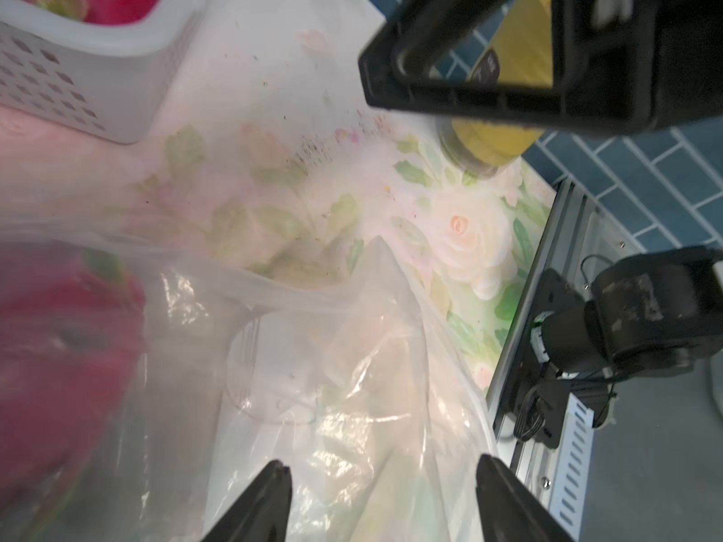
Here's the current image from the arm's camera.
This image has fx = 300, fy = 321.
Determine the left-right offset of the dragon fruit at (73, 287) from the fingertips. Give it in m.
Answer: Left: 0.188 m
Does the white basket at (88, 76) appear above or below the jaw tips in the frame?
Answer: Above
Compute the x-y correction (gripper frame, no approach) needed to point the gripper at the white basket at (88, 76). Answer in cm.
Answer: Left: 16.1 cm / up: 11.1 cm
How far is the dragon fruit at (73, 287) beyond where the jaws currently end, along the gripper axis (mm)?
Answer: Approximately 102 mm
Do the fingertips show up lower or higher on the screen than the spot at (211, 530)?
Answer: Higher
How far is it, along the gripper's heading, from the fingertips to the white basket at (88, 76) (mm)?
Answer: Approximately 136 mm
